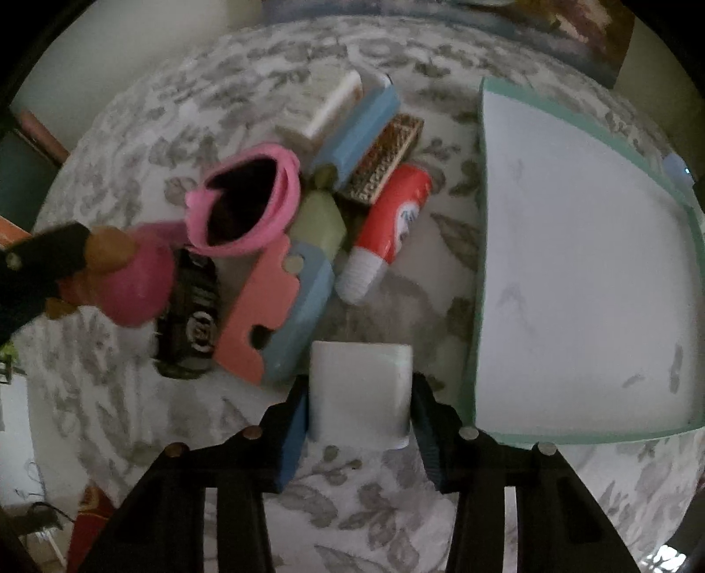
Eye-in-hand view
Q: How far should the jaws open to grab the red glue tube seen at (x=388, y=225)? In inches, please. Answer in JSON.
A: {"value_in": 0.8}
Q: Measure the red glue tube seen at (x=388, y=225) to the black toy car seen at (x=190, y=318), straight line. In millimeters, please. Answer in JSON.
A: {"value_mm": 101}
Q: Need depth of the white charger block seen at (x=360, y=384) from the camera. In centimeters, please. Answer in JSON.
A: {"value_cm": 9.8}
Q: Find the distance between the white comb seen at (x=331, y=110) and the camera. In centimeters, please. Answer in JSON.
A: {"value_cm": 11.1}
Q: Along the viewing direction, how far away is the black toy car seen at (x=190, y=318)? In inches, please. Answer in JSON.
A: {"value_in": 4.3}
